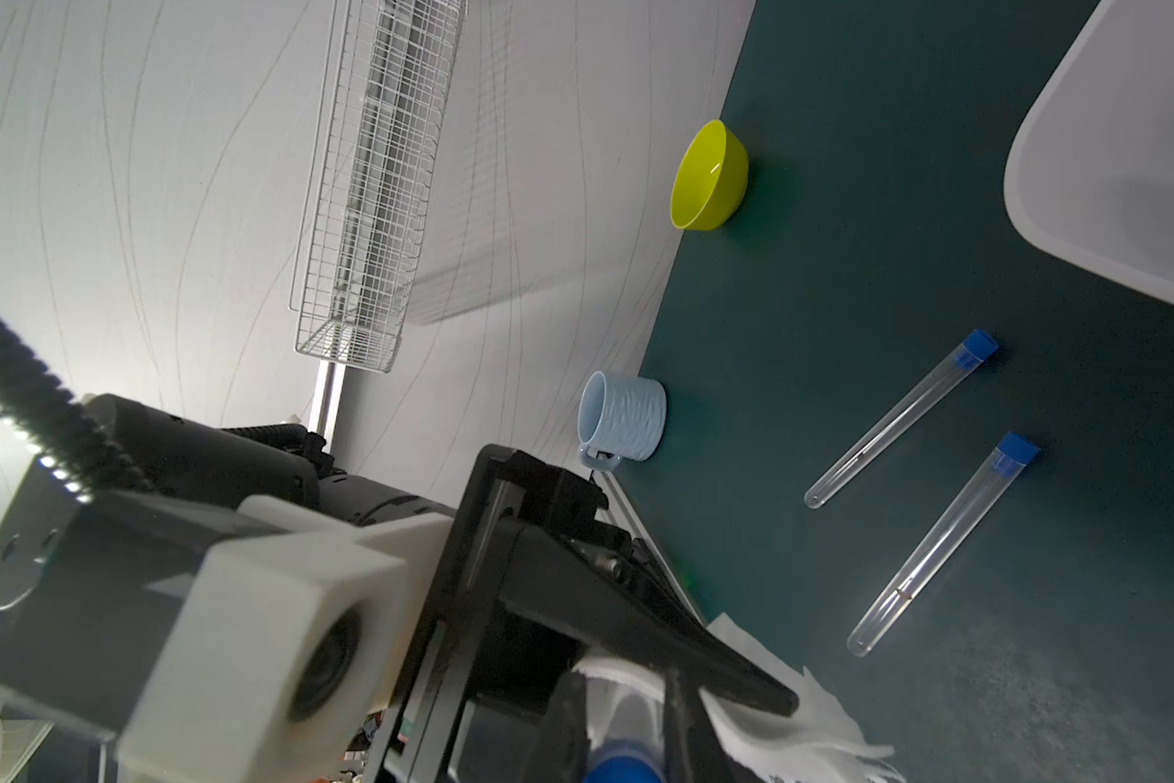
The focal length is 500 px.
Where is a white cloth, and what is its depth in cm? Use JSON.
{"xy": [808, 732], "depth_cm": 11.5}
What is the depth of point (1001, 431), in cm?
27.6
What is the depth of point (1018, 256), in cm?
28.8
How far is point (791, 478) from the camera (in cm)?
41.1
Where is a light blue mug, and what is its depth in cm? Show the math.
Pixel: (623, 420)
Endpoints: (577, 418), (663, 431)
Size in pixels = √((663 − 577)² + (431 − 418)²) = 87 px
True size ≈ 11.2 cm
Distance = focal length × true size / size in pixels = 500 × 11.2 / 87 = 64.4 cm
